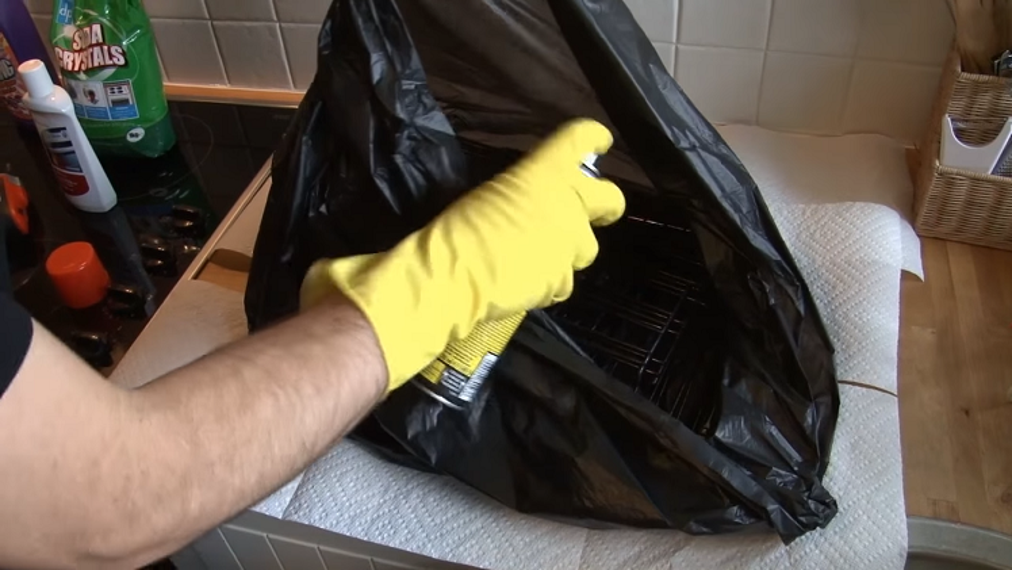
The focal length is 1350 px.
- Does a 0.03 metres opening suffice to grasp the orange plastic lid near (77, 274) across its width?
(1) No
(2) Yes
- (1) No
- Which is the more distant of the orange plastic lid near (77, 274) and the yellow rubber glove near (480, 252)?
(1) the orange plastic lid
(2) the yellow rubber glove
- (1) the orange plastic lid
- Measure the white spray bottle near (65, 141) for me, longest side.
(1) 0.03 metres
(2) 0.06 metres
(3) 0.16 metres
(4) 0.10 metres
- (3) 0.16 metres
